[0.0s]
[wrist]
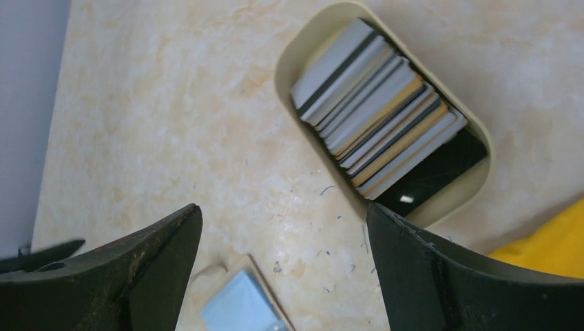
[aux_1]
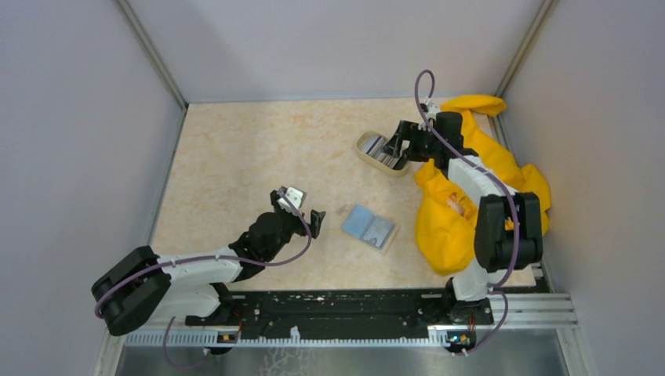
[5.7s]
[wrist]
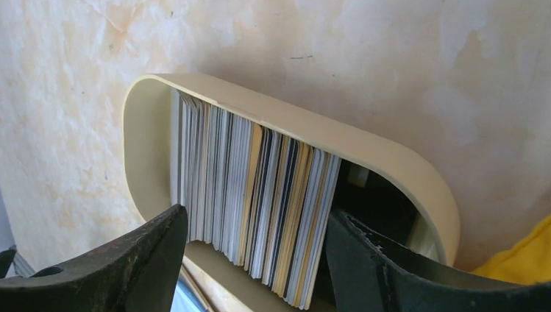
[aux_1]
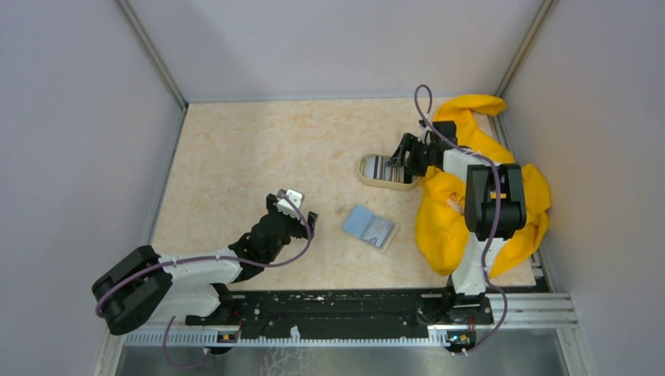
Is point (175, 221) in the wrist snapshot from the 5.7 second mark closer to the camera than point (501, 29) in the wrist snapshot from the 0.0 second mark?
Yes

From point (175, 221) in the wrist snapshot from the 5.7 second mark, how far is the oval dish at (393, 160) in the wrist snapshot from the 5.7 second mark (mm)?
Approximately 84 millimetres

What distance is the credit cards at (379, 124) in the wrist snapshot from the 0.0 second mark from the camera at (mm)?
Approximately 227 millimetres

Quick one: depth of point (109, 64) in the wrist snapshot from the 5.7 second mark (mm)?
Approximately 270 millimetres

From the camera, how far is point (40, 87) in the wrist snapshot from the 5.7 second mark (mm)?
Approximately 378 millimetres

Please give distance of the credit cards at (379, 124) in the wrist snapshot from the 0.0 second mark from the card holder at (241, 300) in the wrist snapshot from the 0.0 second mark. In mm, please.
Approximately 228 millimetres

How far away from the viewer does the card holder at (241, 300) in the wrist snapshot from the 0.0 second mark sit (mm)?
Approximately 315 millimetres

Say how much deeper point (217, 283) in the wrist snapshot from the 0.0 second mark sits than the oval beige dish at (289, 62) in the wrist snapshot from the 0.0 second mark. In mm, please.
Approximately 78 millimetres

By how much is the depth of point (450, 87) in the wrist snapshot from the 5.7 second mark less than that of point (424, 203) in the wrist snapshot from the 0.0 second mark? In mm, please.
98 millimetres

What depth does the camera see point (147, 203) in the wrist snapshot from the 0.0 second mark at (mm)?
Approximately 437 millimetres

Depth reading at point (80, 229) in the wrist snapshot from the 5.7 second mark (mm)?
Approximately 408 millimetres

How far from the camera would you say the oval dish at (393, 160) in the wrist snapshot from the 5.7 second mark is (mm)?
Approximately 114 millimetres

